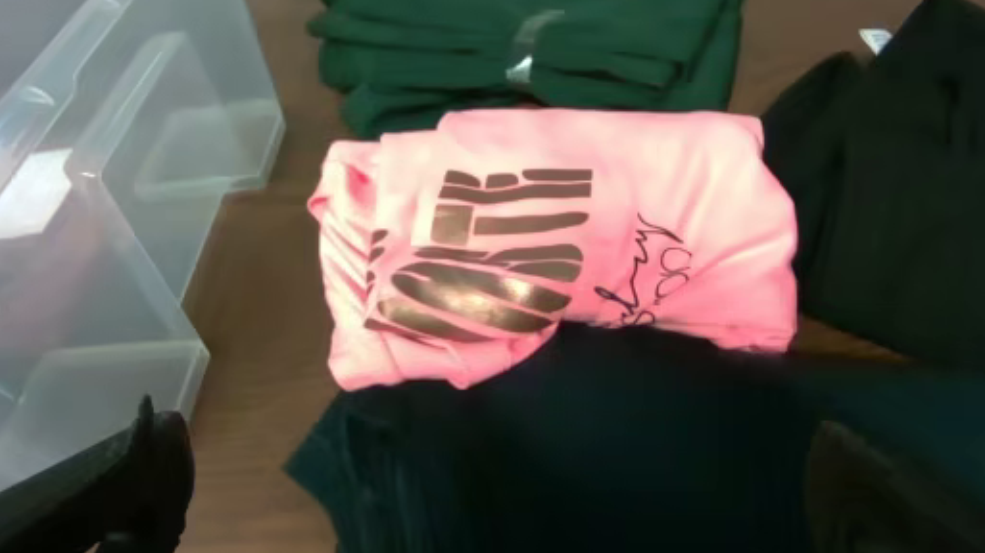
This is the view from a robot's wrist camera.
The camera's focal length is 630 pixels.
Question: How far are you from the container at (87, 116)? Measure from the fingertips.
A. 1279mm
B. 671mm
C. 352mm
D. 185mm
Answer: D. 185mm

Question: How far is the green cloth at (432, 2) from the end effector fingertips?
A. 155mm
B. 710mm
C. 1520mm
D. 331mm
Answer: D. 331mm

Question: teleop check: sideways distance from claw to the pink garment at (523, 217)?
Answer: right: 9mm

Question: Tool tip moves 80mm along its heading. Still short of the pink garment afterwards?
A. No
B. Yes
Answer: B. Yes

